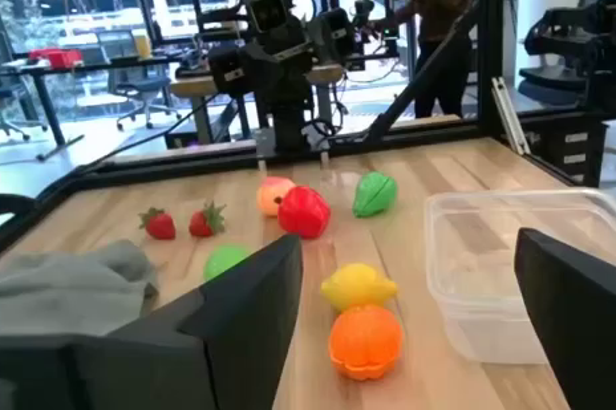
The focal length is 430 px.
1. For an observer way out past the green lime-like fruit at column 379, row 186 and the orange toy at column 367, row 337, facing the camera, which would be the foreground object, the green lime-like fruit at column 379, row 186 or the orange toy?
the green lime-like fruit
2. If the green lime-like fruit at column 379, row 186 were put where the orange toy is and the orange toy where the green lime-like fruit at column 379, row 186 is, would the orange toy be moving toward the camera?
no
3. Cutting away the image from the top down, is the orange toy gone before the green lime-like fruit at column 379, row 186?
no
4. Scanning upward from the bottom edge of the image, which of the orange toy or the green lime-like fruit at column 379, row 186 do you hit last?
the green lime-like fruit
